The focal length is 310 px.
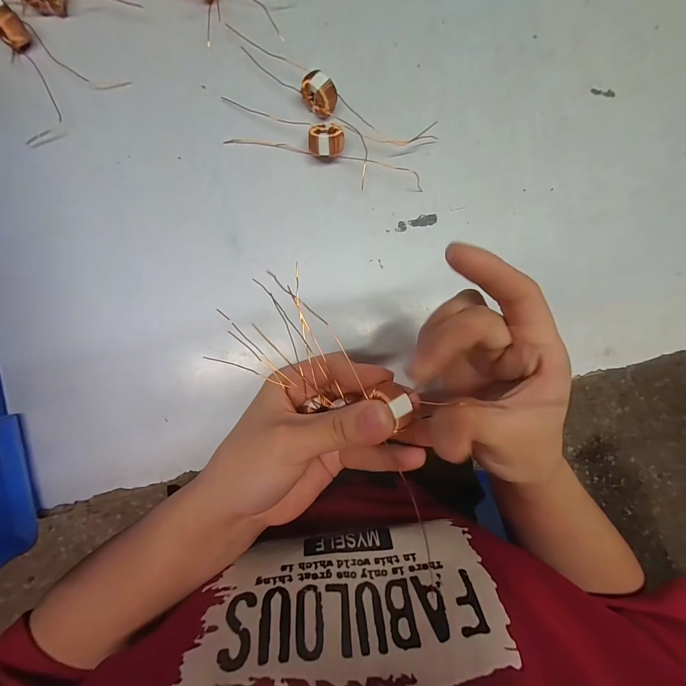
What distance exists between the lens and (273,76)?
8.84 inches

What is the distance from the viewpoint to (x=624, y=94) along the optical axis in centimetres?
25.3

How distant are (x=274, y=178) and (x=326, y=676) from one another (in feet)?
0.964

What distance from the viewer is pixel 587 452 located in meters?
1.058

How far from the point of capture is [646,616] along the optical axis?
8.51 inches

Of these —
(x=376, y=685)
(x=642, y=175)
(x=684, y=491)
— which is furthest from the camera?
(x=684, y=491)

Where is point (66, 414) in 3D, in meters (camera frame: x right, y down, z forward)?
(-0.196, 0.051, 0.223)

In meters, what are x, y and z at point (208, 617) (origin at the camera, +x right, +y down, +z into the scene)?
(-0.072, 0.146, 0.167)

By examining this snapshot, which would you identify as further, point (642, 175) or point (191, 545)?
point (642, 175)

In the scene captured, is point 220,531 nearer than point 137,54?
Yes

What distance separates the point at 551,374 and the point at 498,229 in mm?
144

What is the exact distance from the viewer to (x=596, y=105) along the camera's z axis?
0.831 ft

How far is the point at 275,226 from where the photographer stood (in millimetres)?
229

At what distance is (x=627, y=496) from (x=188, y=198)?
4.977 feet

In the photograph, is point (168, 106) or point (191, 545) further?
point (168, 106)

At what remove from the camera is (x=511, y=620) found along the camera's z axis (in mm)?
165

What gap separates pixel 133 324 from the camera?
225mm

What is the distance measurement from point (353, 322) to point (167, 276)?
0.446 feet

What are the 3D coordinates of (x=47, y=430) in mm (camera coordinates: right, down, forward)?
(-205, 61, 218)

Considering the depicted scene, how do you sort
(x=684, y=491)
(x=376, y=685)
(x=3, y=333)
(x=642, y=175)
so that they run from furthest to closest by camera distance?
(x=684, y=491)
(x=642, y=175)
(x=3, y=333)
(x=376, y=685)

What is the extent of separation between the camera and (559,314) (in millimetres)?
254

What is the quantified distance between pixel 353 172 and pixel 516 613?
294mm

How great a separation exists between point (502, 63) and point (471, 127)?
0.178 ft
